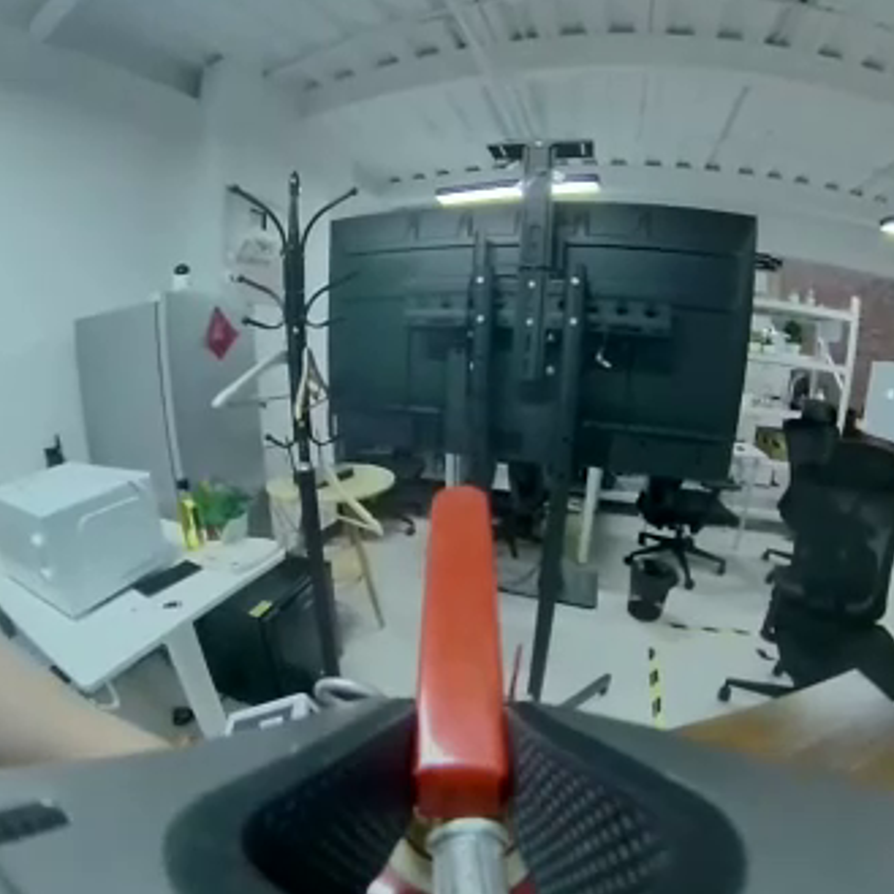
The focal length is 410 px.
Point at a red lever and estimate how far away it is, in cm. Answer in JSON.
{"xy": [460, 716], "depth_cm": 10.4}
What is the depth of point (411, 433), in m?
1.168
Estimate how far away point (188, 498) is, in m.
0.996
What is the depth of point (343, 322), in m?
1.163
